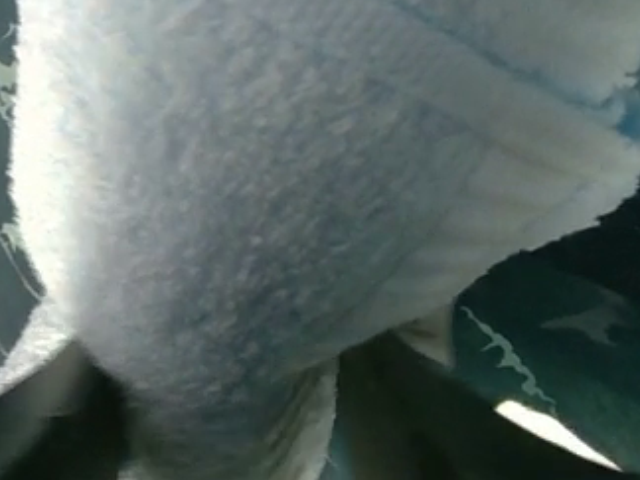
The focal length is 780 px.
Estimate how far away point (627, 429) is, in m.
0.134
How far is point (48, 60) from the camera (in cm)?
9.5
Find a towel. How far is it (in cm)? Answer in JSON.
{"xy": [330, 42], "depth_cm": 8.2}
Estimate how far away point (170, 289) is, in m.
0.099
